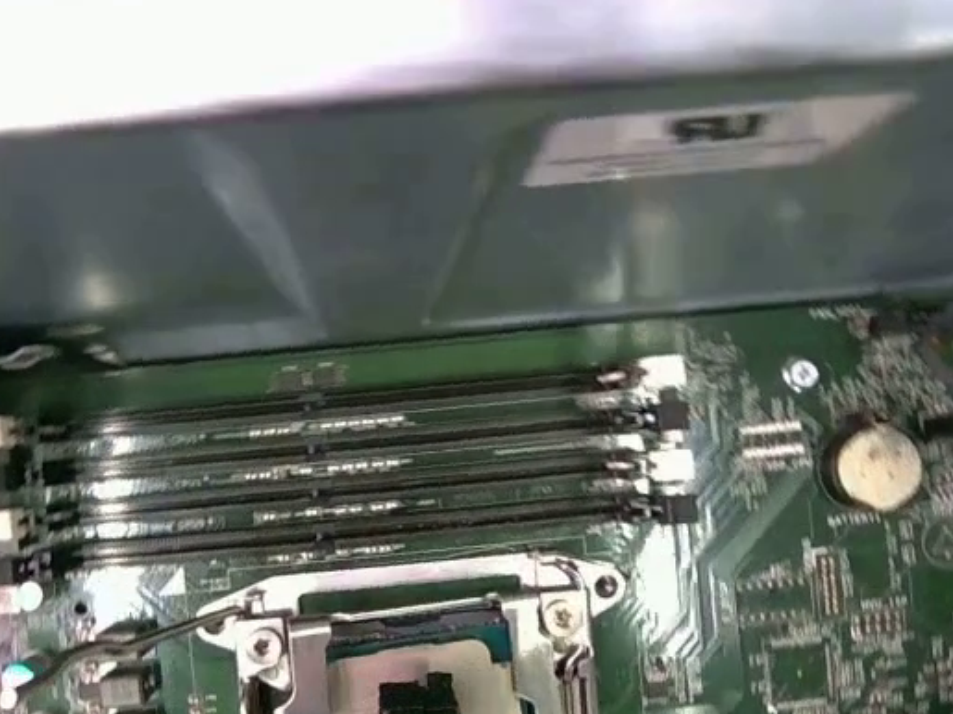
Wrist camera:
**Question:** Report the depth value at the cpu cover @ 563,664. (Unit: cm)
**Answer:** 17.1 cm

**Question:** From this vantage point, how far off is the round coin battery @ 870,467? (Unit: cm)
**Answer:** 17.1 cm

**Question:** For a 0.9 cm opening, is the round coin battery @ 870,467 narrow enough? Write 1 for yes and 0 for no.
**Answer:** 0

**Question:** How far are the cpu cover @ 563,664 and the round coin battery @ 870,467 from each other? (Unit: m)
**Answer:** 0.086 m

